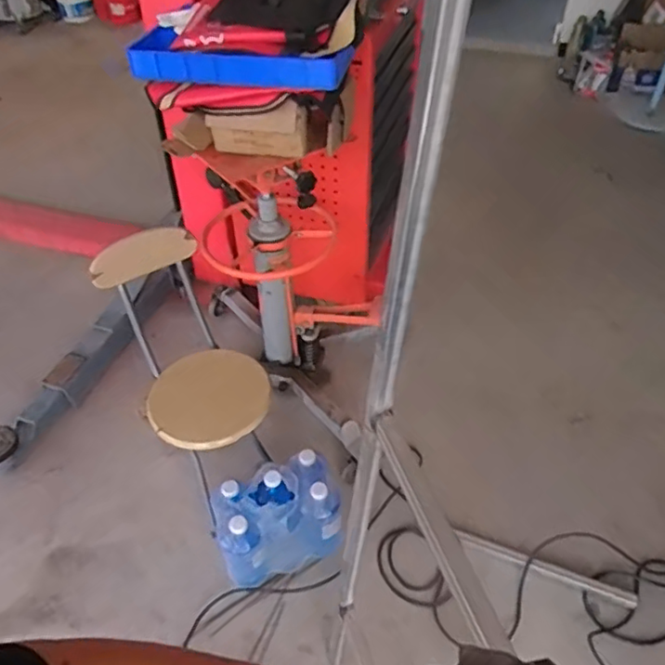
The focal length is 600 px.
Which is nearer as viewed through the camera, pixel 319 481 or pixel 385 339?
pixel 385 339

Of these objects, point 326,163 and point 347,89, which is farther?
point 326,163

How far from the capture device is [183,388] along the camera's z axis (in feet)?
4.47

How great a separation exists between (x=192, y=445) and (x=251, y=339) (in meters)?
0.91

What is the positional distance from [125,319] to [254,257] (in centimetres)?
70.3

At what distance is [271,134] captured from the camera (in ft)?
4.25

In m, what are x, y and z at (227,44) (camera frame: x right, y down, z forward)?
(-0.206, -0.565, 1.151)

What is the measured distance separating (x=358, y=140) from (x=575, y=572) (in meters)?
1.24

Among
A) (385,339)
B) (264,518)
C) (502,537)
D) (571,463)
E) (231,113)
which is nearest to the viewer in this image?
(385,339)

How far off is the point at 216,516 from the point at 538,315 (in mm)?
1184

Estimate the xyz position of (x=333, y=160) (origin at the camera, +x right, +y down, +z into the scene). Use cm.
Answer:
(0.4, -47.1, 161.5)

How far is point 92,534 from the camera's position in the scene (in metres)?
1.64

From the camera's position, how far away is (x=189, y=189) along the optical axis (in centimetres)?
188.1

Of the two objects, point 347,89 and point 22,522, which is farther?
point 22,522

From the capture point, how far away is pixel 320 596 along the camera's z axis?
147.4cm

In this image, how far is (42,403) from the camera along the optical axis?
1803 mm

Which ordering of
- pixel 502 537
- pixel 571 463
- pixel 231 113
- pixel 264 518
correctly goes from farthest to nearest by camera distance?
pixel 571 463
pixel 502 537
pixel 264 518
pixel 231 113

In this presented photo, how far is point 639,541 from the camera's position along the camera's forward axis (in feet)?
5.06

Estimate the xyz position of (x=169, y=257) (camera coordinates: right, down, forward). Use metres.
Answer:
(-0.387, -0.178, 1.409)

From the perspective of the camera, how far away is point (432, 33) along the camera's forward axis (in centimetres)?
46.5

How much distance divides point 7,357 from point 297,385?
114.5 centimetres

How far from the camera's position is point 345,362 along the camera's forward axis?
1969 millimetres

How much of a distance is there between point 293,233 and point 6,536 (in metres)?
1.17
